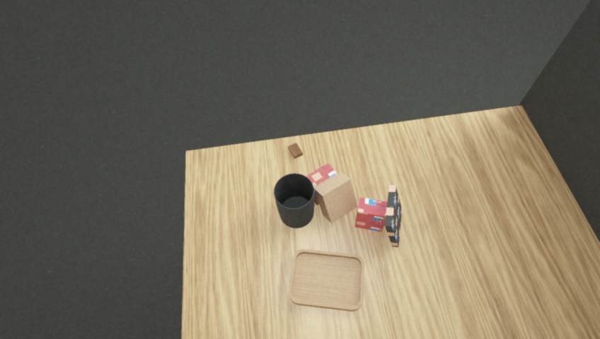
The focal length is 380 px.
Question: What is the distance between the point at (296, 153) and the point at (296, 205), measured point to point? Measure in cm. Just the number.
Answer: 17.4

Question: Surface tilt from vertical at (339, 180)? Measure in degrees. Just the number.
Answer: 65

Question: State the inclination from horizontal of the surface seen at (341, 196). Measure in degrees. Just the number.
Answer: 65

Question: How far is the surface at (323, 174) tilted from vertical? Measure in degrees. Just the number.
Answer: 90

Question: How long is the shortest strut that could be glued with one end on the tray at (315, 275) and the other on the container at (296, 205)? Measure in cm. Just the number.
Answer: 6.8

